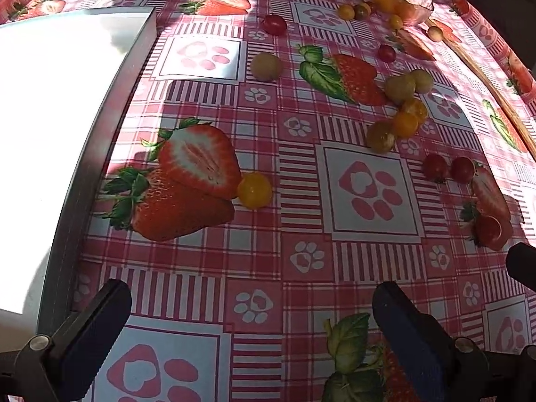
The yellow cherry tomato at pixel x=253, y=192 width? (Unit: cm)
1.9 cm
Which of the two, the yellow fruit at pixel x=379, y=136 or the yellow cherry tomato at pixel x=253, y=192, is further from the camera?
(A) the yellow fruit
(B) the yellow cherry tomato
(A) the yellow fruit
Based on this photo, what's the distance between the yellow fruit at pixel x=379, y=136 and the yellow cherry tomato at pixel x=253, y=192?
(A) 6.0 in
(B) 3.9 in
(B) 3.9 in
